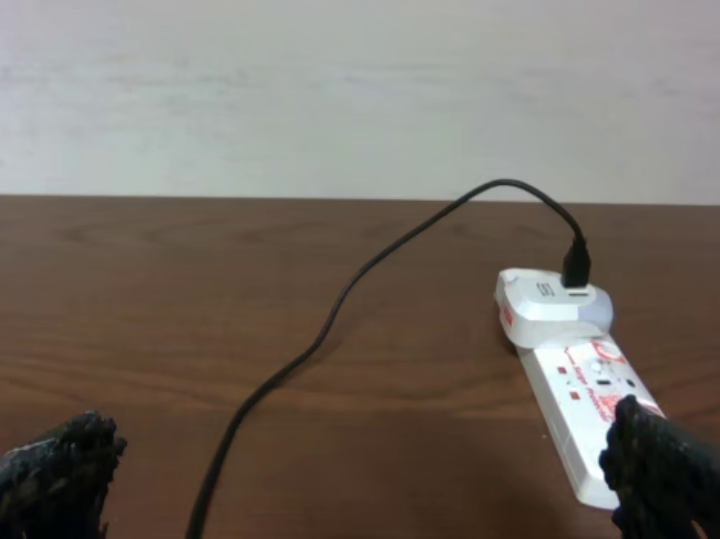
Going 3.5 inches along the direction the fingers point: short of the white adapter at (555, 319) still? yes
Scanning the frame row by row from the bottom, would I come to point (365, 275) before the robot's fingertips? no
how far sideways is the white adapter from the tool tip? 5.3 inches to the right
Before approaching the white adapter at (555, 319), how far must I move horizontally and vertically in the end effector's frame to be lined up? 5.3 inches to the right, 3.6 inches down
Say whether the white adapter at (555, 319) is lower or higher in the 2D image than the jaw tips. higher
